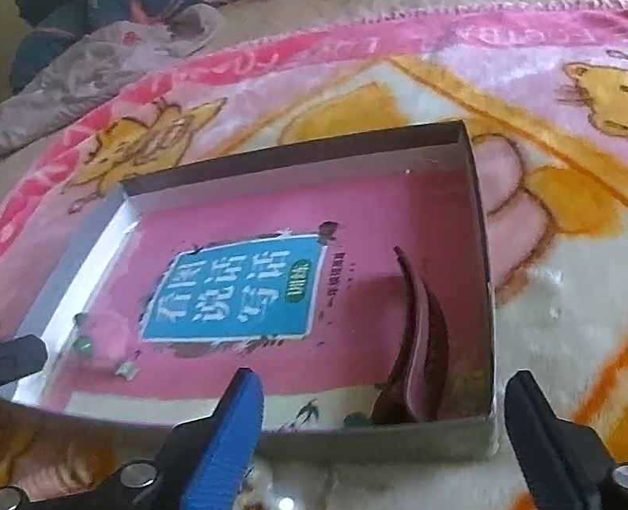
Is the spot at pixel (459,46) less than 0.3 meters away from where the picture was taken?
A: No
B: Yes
A
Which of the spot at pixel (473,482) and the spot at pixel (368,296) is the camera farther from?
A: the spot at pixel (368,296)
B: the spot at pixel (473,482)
A
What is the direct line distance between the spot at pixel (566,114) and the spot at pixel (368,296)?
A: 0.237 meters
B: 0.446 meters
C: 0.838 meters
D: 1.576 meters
A
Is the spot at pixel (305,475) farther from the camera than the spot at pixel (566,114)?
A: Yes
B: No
B
